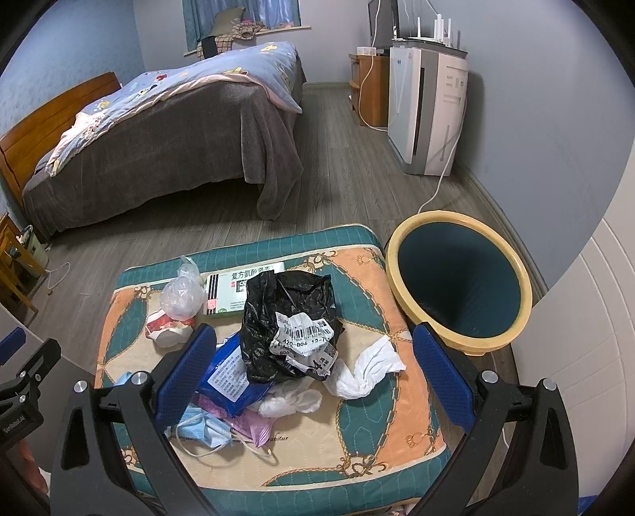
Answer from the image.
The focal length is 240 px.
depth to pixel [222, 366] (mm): 216
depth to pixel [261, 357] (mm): 227
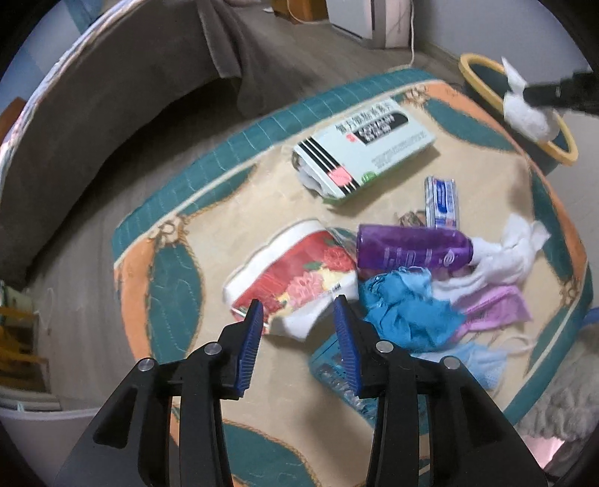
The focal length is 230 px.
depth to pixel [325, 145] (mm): 188
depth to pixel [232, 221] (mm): 200
